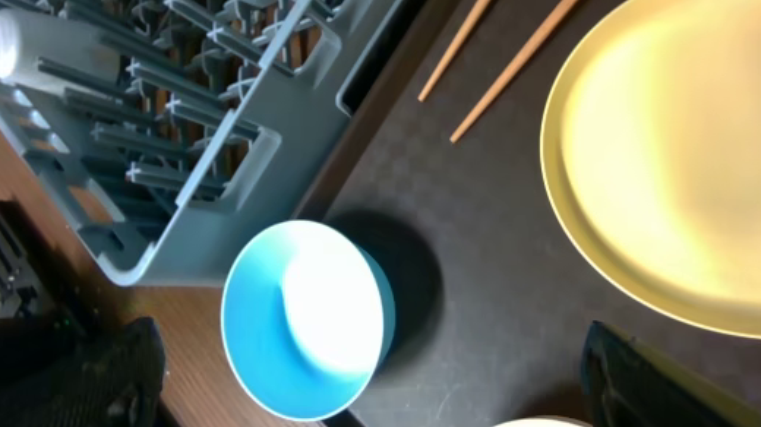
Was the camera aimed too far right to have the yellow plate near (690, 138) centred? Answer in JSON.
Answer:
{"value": "no"}
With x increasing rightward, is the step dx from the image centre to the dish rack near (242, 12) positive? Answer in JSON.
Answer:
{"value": "no"}
